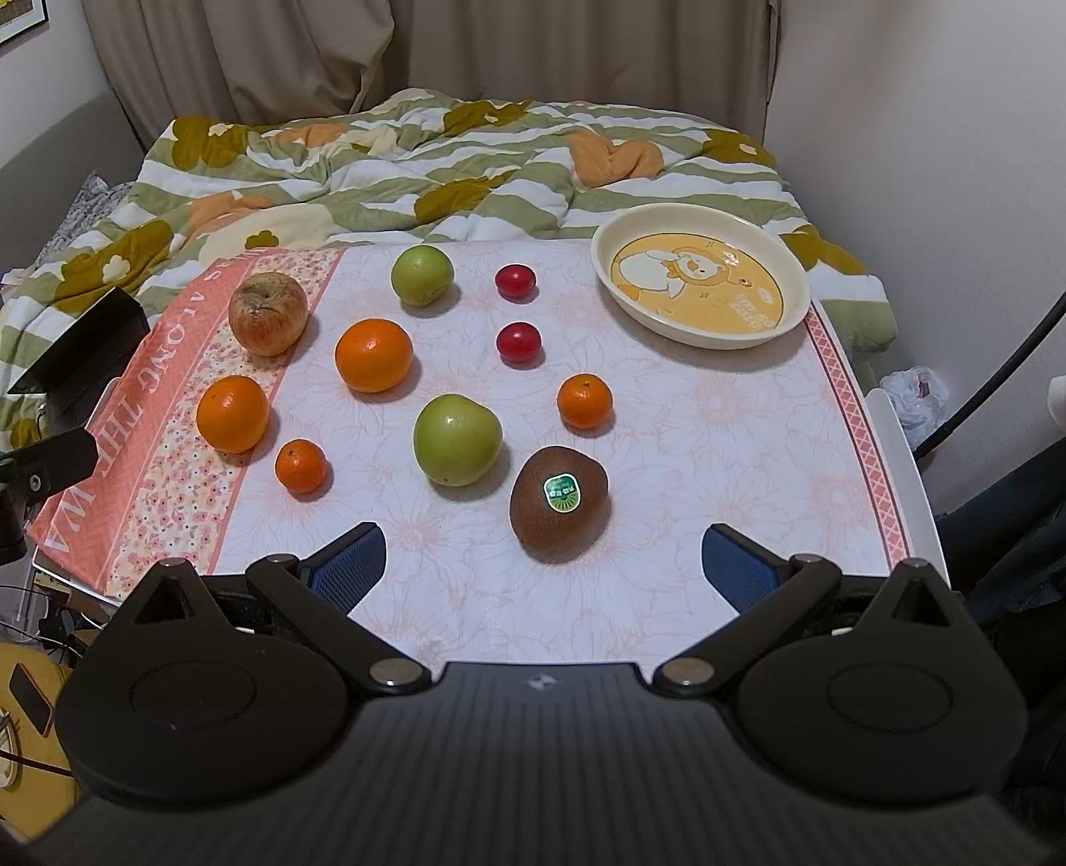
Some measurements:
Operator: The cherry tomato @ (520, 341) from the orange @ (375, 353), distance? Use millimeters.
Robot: about 106 millimeters
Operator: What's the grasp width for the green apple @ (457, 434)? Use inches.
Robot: about 2.1 inches
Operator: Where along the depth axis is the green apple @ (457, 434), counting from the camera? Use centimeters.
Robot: about 28.7 centimeters
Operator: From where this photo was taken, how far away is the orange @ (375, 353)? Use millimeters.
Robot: about 340 millimeters
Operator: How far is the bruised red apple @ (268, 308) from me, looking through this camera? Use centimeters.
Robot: about 35.0 centimeters
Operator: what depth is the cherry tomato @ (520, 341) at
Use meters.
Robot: about 0.367 meters
